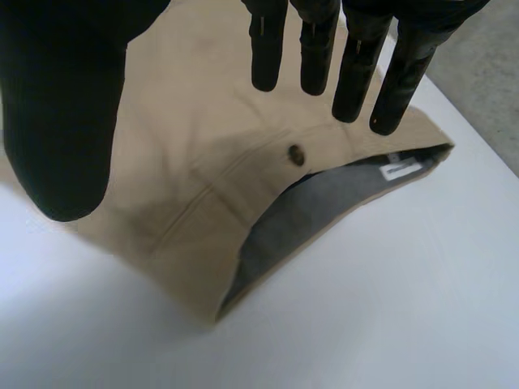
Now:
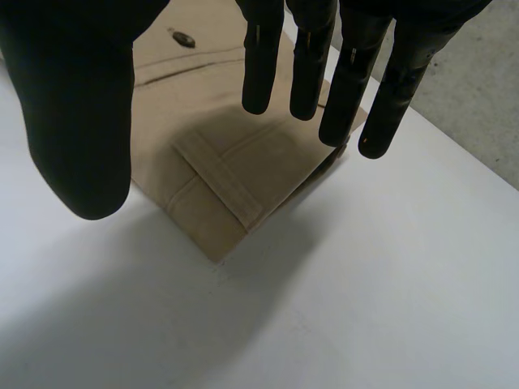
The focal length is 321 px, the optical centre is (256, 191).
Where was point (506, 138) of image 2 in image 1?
out of view
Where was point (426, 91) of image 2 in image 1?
[515, 137]
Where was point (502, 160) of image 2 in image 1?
out of view
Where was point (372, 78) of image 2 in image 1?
[456, 111]
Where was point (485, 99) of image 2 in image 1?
out of view
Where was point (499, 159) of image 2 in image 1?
out of view
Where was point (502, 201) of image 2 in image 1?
out of view
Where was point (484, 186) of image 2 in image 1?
out of view
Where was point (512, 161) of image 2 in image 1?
out of view
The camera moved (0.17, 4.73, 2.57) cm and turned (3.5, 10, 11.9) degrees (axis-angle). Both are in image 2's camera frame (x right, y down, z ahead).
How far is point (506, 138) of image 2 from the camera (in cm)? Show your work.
Match in image 1: out of view, so can't triangulate
Depth ≈ 52.6 cm
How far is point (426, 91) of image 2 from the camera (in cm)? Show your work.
Match in image 1: (515, 137)
Lens distortion: small
With the camera's turn undone = (515, 137) rotated by (-3.5, -10, -11.9) degrees = (419, 121)
Parallax in y = 121 − 91 = 30 px
Pixels from centre = 121 − 191 = -70 px
Depth = (focal length × move down − pixels from centre × move ahead) / parallax = (321 × 4.73 − (-70) × 2.57) / 30 = (1518.33 − (-179.9)) / 30 = 1698.23 / 30 = 56.6 cm
